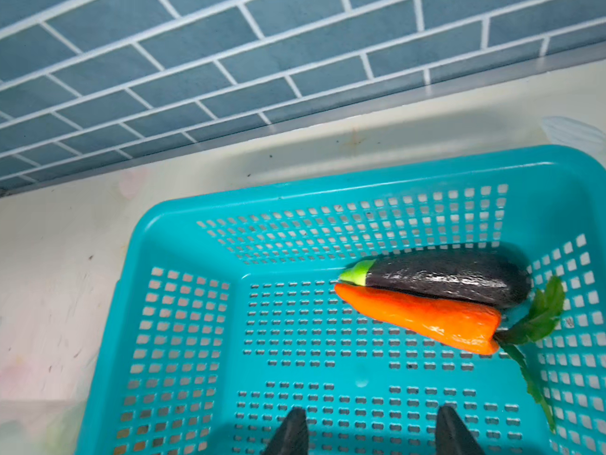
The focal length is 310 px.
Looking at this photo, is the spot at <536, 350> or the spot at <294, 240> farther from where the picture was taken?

spot at <294, 240>

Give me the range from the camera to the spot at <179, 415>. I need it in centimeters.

29.5

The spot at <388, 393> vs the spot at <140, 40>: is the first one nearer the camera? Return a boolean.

true

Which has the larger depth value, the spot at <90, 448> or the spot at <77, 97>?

spot at <77, 97>

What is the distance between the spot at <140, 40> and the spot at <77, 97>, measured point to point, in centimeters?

14.2

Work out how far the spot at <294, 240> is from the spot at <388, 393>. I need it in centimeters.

15.1

